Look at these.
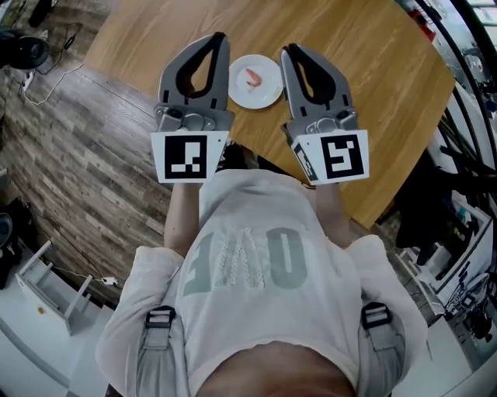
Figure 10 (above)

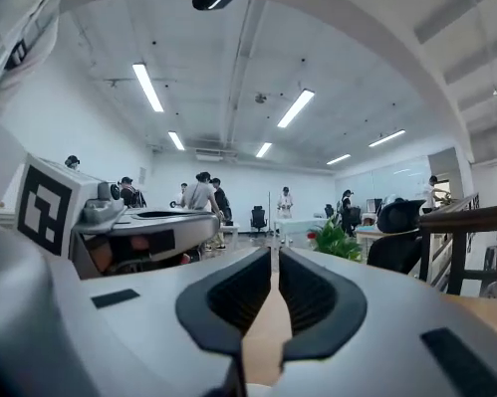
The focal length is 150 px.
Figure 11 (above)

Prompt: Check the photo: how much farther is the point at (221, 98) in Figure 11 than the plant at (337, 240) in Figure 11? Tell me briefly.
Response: 246 centimeters farther.

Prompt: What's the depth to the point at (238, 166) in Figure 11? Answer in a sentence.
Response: The point at (238, 166) in Figure 11 sits about 591 centimeters away.

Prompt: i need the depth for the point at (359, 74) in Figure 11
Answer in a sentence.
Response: I'd say 193 centimeters.

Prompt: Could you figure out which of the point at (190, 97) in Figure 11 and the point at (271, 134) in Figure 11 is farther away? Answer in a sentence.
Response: That's the point at (271, 134) in Figure 11.

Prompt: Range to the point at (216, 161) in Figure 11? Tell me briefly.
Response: 577 centimeters, roughly.

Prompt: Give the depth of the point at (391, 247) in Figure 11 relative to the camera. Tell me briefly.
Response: 51 centimeters or so.

